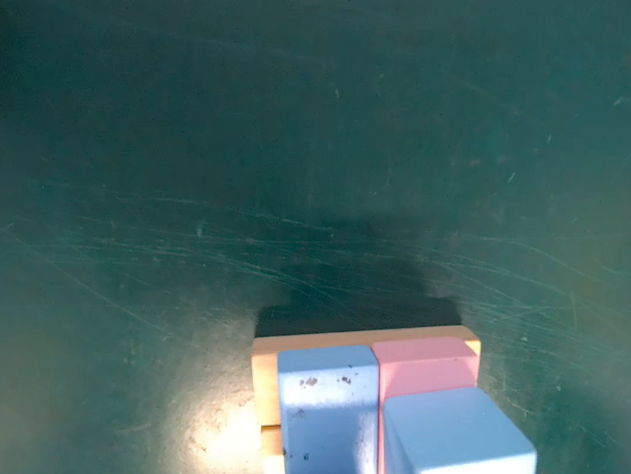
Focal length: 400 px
In this picture, how far from the camera is the spot at pixel (283,6)? Use a full sentence.
Answer: From where the picture was taken, the spot at pixel (283,6) is about 12.1 cm away.
From where this photo was taken, how far away is the spot at pixel (208,110)? Use a full sentence.
Answer: In this image, the depth of the spot at pixel (208,110) is roughly 12.3 cm.
what is distance of the spot at pixel (102,174) to the camera
Use a full sentence.
Answer: Seen from the camera, the spot at pixel (102,174) lies at a depth of 12.4 cm.
Estimate the camera's range to the spot at pixel (238,286). Use a full sentence.
Answer: The z-distance from the camera to the spot at pixel (238,286) is 13.2 cm.
camera to the spot at pixel (190,121) distance pls
Use a full sentence.
Answer: The spot at pixel (190,121) has a depth from the camera of 12.3 cm.
Less than 22 cm from the camera: is that where the spot at pixel (39,274) is?
Answer: Yes
